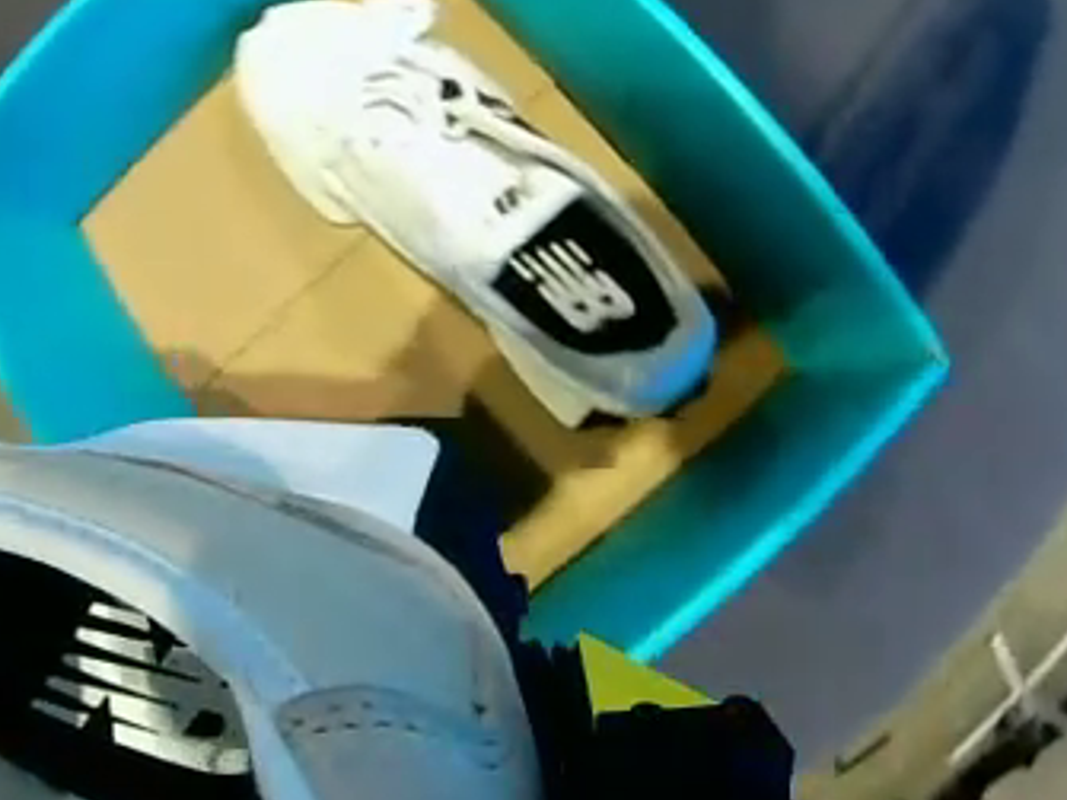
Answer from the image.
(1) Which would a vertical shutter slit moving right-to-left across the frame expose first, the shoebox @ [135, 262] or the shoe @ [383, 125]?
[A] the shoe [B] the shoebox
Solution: A
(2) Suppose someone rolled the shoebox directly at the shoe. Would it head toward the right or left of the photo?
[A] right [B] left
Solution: A
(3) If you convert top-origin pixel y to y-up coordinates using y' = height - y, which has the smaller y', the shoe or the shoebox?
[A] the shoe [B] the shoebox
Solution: B
